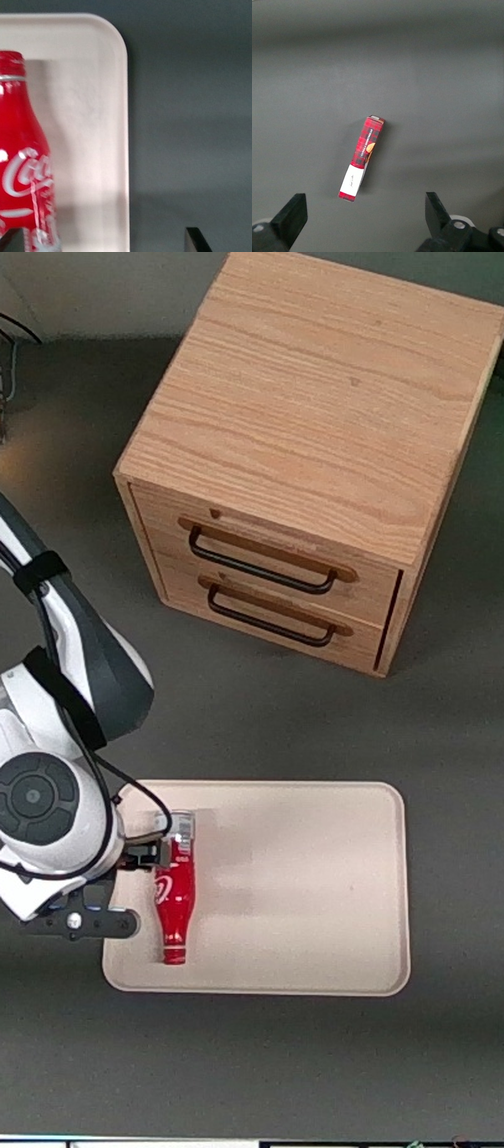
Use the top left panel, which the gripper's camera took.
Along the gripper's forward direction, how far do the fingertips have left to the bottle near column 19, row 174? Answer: Approx. 4.1 centimeters.
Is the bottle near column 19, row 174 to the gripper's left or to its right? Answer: Left, as far as I can tell.
